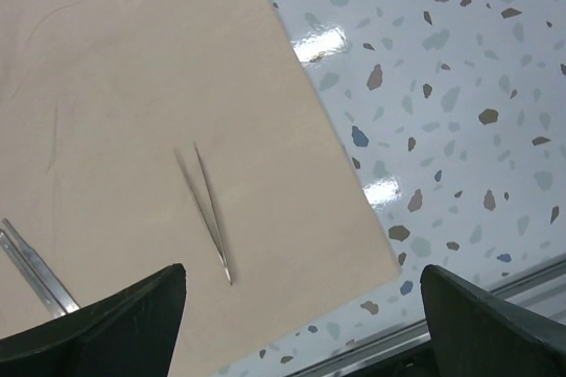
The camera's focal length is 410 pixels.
Query: The tweezers near (221, 256) within 30 centimetres of the fingers' ends? Return a boolean.
Result: True
